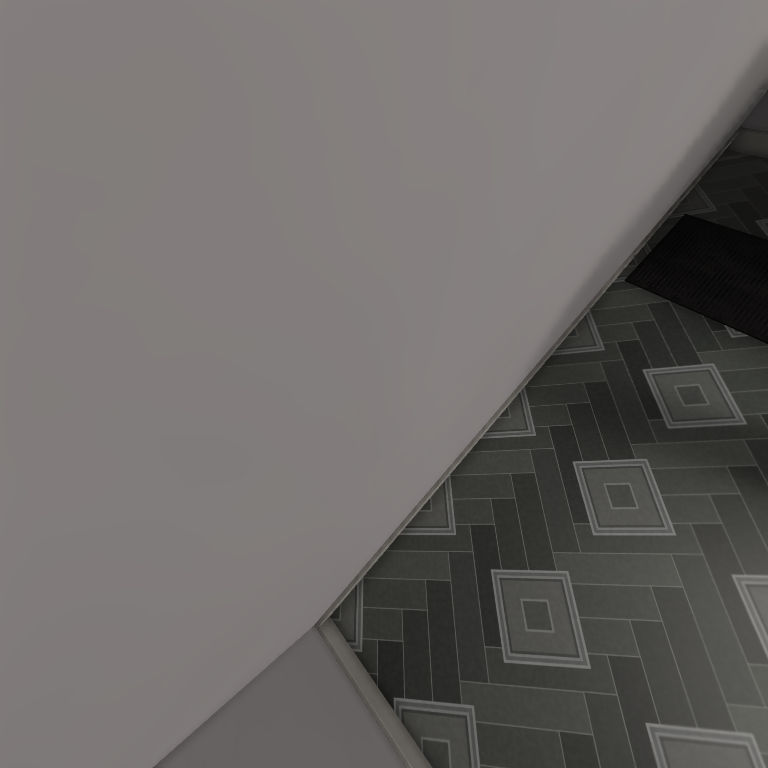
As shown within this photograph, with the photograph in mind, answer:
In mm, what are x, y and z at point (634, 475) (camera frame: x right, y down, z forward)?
(758, 277, 856)

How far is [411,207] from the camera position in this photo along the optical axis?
0.098 metres

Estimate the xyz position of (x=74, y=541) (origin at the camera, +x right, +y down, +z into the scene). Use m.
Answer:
(-0.089, 0.045, 0.081)

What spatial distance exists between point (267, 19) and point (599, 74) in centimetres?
17.4

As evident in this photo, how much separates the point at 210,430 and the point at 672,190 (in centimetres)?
118.3

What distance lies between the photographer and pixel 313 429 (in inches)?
5.54

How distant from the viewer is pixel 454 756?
695 mm

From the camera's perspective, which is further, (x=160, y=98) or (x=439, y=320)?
(x=439, y=320)

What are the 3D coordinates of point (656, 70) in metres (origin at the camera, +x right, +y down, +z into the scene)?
(0.176, -0.203, 0.183)

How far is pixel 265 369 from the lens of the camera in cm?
9.4

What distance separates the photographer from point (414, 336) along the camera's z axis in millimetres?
160

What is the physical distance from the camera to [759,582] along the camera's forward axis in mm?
715

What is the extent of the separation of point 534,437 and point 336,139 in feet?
3.457

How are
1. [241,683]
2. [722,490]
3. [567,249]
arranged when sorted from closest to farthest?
1. [567,249]
2. [241,683]
3. [722,490]

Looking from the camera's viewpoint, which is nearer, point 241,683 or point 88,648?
point 88,648

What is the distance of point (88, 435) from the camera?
0.067 metres

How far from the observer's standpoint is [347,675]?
73.5cm

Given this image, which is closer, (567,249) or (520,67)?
(520,67)

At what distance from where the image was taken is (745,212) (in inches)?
44.87

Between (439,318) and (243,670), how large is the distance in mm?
564

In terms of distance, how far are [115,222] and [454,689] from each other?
1.107 metres

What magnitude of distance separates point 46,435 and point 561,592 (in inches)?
42.25

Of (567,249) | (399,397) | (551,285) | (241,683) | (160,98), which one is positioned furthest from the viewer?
(241,683)
